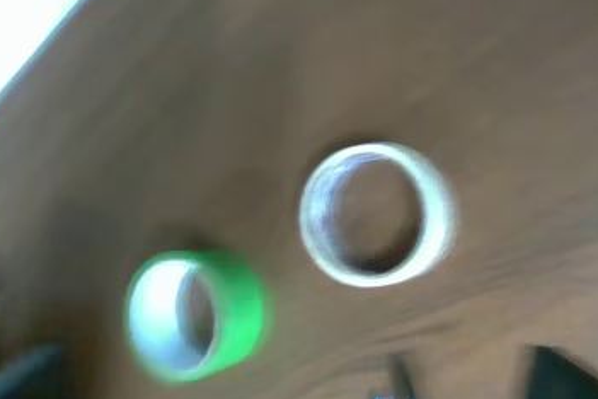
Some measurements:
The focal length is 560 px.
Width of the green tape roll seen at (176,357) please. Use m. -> Approx. 0.102 metres
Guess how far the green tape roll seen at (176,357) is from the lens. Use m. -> Approx. 0.409 metres
